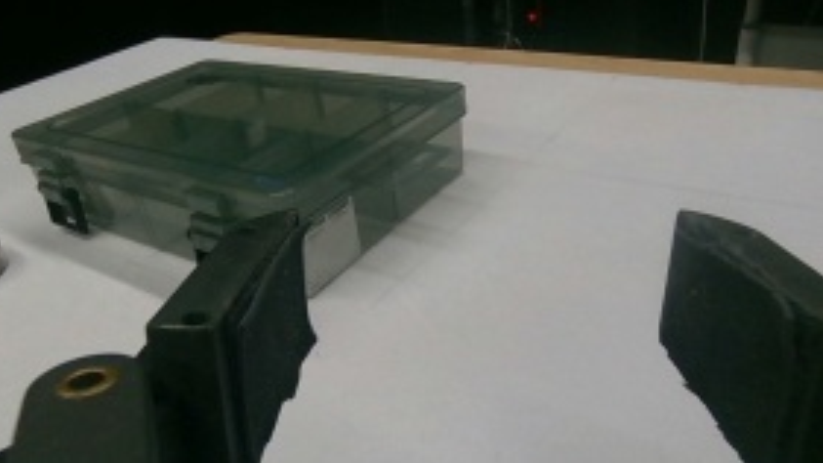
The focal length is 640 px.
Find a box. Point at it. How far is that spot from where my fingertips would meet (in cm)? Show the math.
Where the fingertips would meet: pixel (485, 277), depth ~ 11.2 cm
Box: pixel (226, 145), depth ~ 31.5 cm
Forward = object depth - fingertip depth = 31.5 - 11.2 = 20.3 cm
Right of the fingertips ~ -11.2 cm
Down from the fingertips ~ -5.3 cm
Total distance = sqrt(forward**2 + right**2 + down**2) = sqrt(20.3**2 + (-11.2)**2 + (-5.3)**2) = 23.8 cm
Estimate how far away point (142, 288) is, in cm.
27.4
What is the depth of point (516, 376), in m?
0.206
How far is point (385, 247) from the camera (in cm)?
28.1
